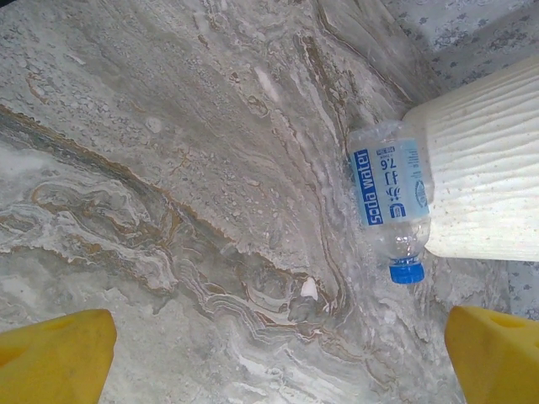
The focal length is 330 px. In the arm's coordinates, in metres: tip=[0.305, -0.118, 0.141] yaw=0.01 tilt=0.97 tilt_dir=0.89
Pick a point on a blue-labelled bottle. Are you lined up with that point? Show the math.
Blue-labelled bottle: at (388, 162)
Spot straight below the gripper: (125, 304)
Error right in the image ≈ 0.207 m
Error up in the image ≈ 0.122 m
Image right, in the arm's axes = (cos(yaw), sin(yaw)) = (cos(0.01), sin(0.01)) = (1.000, 0.010)
Image up, in the arm's axes = (-sin(yaw), cos(yaw)) = (-0.010, 1.000)
Move = error right × image right + error up × image up = 0.207 × (1.000, 0.010) + 0.122 × (-0.010, 1.000) = (0.206, 0.124) m
Goal = tip + move = (0.305, -0.118) + (0.206, 0.124) = (0.511, 0.006) m
Distance to move = √(0.206² + 0.124²) = 0.240 m
Lined up (within 0.02 m)? 0.240 ≥ 0.02, so no
